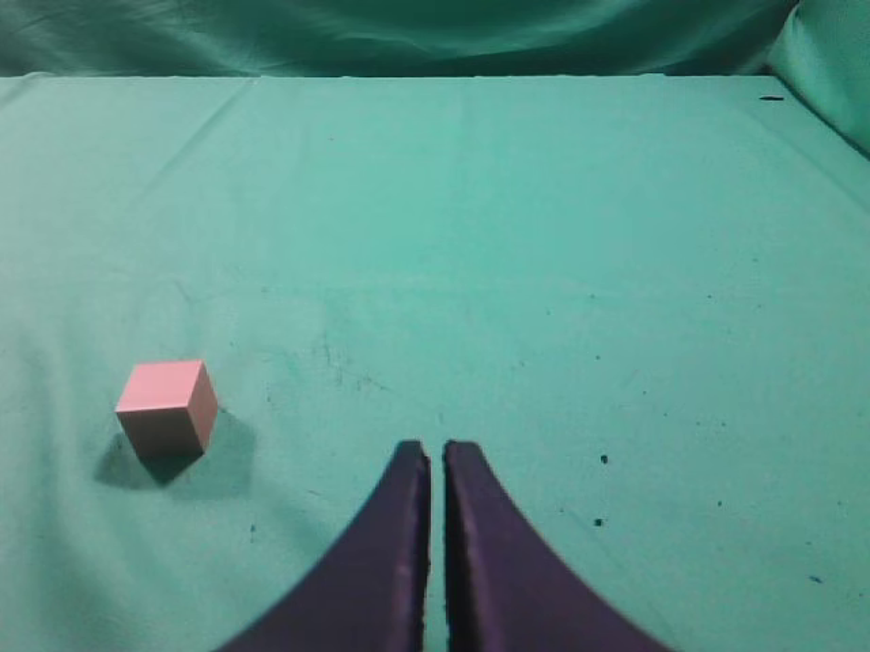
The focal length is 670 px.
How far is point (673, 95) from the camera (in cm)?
57.6
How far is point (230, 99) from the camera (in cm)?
63.2
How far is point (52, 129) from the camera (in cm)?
60.6
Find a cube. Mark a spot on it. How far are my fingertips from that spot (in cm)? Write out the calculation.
Where the fingertips would meet: pixel (431, 441), depth ≈ 12.1 cm
Cube: pixel (167, 406), depth ≈ 28.0 cm
Forward = object depth - fingertip depth = 28.0 - 12.1 = 15.9 cm
Right of the fingertips ≈ -11.2 cm
Down from the fingertips ≈ 1.9 cm
Distance = √(forward² + right² + down²) = √(15.9² + (-11.2)² + 1.9²) = 19.5 cm
